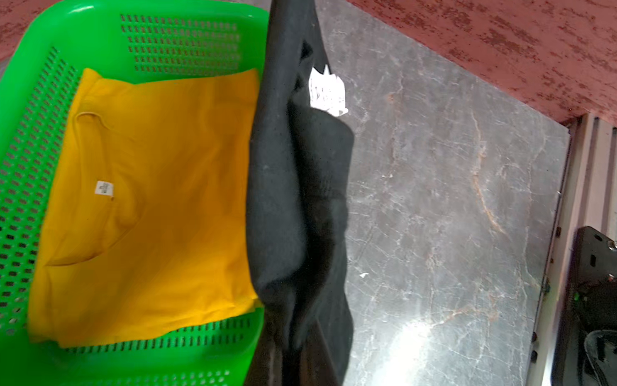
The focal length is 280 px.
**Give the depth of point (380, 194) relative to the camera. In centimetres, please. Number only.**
36.3

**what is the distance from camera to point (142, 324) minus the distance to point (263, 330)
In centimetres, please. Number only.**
16.3

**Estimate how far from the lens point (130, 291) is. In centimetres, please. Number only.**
25.6

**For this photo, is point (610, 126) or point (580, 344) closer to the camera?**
point (580, 344)

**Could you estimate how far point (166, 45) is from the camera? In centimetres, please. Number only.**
32.2

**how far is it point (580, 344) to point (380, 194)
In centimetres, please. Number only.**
25.3

